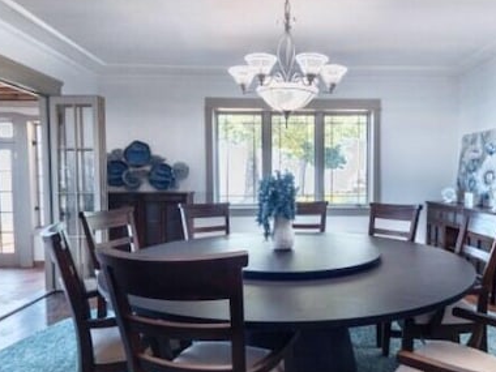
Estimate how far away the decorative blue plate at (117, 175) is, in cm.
518.0
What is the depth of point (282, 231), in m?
2.459
